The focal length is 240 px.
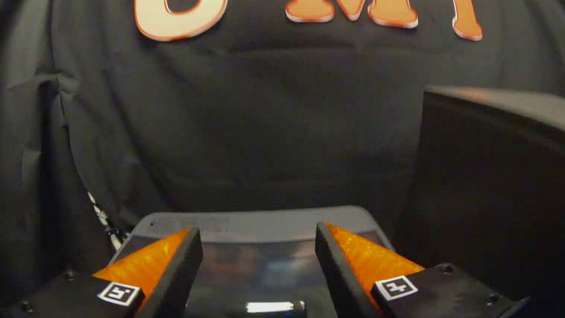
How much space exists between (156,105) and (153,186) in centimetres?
33.8

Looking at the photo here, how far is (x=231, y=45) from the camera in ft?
1.767

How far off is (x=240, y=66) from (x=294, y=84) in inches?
5.93

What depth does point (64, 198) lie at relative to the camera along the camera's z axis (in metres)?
0.528

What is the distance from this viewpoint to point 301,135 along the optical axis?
0.658m

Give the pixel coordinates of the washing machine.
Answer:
[250, 226]

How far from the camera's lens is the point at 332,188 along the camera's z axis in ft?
2.417

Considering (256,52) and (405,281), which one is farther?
(256,52)

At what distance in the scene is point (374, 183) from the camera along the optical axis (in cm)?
73.4

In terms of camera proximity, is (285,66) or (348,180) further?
(348,180)

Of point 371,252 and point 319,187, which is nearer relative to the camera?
point 371,252

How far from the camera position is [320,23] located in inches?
20.32

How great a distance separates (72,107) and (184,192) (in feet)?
1.640

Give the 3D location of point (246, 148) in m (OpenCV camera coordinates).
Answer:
(-0.102, -0.034, 0.674)

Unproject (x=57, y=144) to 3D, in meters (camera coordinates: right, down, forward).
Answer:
(-0.688, -0.019, 0.494)

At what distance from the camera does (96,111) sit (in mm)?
577

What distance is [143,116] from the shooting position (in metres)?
0.627

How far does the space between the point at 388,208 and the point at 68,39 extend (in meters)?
1.284
